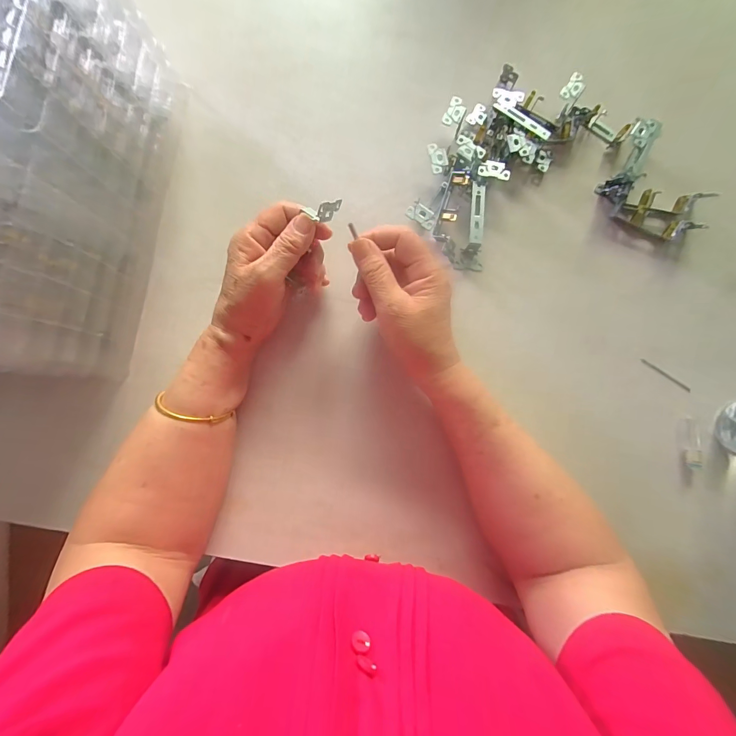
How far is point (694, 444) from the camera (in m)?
0.359
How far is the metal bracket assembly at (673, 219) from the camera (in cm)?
37.0
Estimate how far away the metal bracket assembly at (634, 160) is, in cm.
37.6
